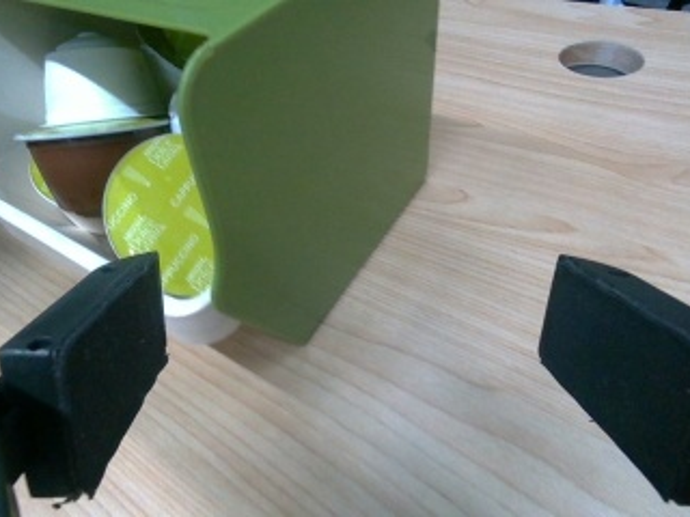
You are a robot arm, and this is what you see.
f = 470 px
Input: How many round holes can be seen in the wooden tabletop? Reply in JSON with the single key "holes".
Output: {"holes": 1}
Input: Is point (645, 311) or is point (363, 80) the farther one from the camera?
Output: Point (363, 80)
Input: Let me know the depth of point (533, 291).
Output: 20.6 centimeters
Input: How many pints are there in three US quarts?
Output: 6 pints
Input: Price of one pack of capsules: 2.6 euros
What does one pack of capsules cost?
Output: 2.6 euros
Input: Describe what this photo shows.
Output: A green and white container stands on a light wooden table, with drink capsules inside it. One capsule has a bright green lid with cappuccino printed on it. Black gripper parts show at the sides of the picture.
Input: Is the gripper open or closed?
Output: Open, holding nothing
